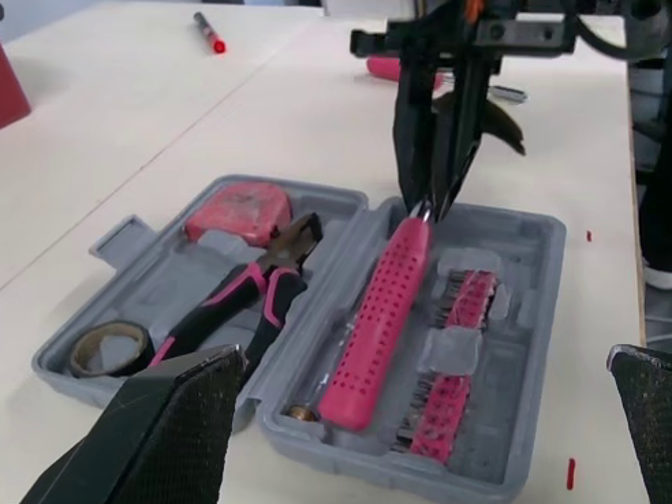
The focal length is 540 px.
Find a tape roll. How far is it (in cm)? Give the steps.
Position in the image: (86, 348)
Endpoints: (72, 350), (154, 347)
Apparent size = √((154 - 72)² + (350 - 347)²) = 82 px
Real size ≈ 4.2 cm
Depth = focal length · real size / apparent size = 540 · 4.2 / 82 = 27.7 cm
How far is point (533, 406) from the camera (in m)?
0.24
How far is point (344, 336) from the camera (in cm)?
27.8
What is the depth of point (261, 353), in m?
0.27
